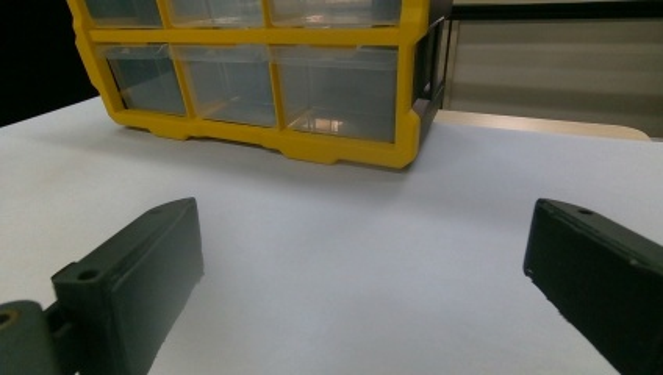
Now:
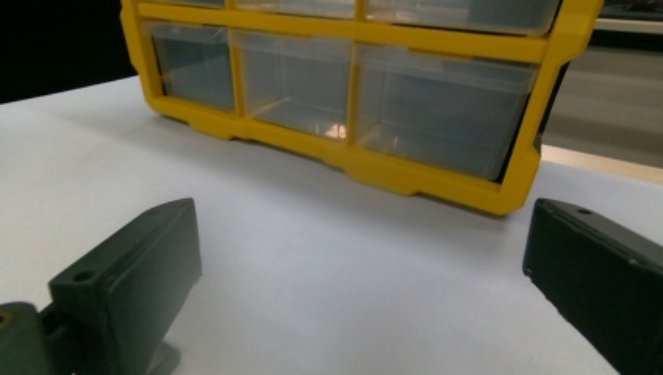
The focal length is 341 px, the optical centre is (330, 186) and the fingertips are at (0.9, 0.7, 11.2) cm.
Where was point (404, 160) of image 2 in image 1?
[325, 135]
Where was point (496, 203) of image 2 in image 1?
[394, 159]
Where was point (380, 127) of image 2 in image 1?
[311, 112]
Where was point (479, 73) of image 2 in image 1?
[363, 58]
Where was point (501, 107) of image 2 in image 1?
[385, 82]
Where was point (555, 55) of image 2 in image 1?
[405, 38]
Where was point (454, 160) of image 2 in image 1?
[362, 130]
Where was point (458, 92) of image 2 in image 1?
[353, 75]
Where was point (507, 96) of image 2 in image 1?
[387, 73]
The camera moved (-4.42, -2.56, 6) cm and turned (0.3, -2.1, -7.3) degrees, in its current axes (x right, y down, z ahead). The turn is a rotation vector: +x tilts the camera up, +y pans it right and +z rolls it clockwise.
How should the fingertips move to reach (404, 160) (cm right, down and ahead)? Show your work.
Match in image 1: (325, 135)
Lens distortion: small
Corrected for the turn = (325, 135) rotated by (-0.3, 2.1, 7.3) degrees = (344, 137)
Parallax in x = 344 − 404 = -60 px
Pixels from centre = 344 − 330 = 14 px
Depth = (focal length × move right − pixels from centre × move ahead) / parallax = (341 × (-4.42) − 14 × 6) / (-60) = (-1507.22 − 84) / (-60) = -1591.22 / (-60) = 26.5 cm
Right of the camera = (x − centre x) × depth / focal length = (404 − 330) × 26.5 / 341 = 5.8 cm
Down from the camera = (y − centre y) × depth / focal length = (160 − 186) × 26.5 / 341 = -2.0 cm
From the fingertips = (right, down, depth) − fingertips = (5.8, -2.0, 26.5) − (0.9, 0.7, 11.2) = (4.9, -2.7, 15.3) cm
Would the fingertips close on that exact spot? no
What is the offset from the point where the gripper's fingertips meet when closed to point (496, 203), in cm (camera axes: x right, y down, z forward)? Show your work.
Match in image 1: (394, 159)
Lens distortion: small
Corrected for the turn = (394, 159) rotated by (-0.3, 2.1, 7.3) degrees = (410, 170)
Parallax in x = 410 − 496 = -86 px
Pixels from centre = 410 − 330 = 80 px
Depth = (focal length × move right − pixels from centre × move ahead) / parallax = (341 × (-4.42) − 80 × 6) / (-86) = (-1507.22 − 480) / (-86) = -1987.22 / (-86) = 23.1 cm
Right of the camera = (x − centre x) × depth / focal length = (496 − 330) × 23.1 / 341 = 11.2 cm
Down from the camera = (y − centre y) × depth / focal length = (203 − 186) × 23.1 / 341 = 1.2 cm
From the fingertips = (right, down, depth) − fingertips = (11.2, 1.2, 23.1) − (0.9, 0.7, 11.2) = (10.3, 0.5, 11.9) cm
Would the fingertips close on that exact spot? no
